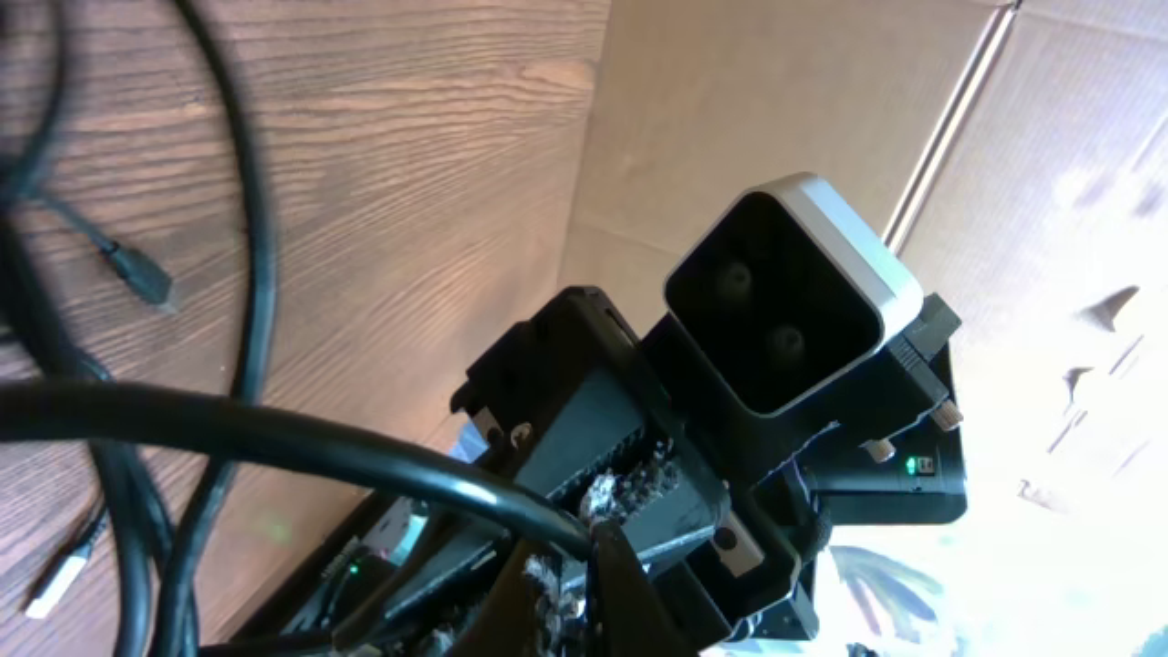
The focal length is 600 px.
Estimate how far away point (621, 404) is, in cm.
14.8
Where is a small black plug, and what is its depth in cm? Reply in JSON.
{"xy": [148, 280], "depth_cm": 26.7}
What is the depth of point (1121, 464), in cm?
80.3
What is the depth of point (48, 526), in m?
0.261
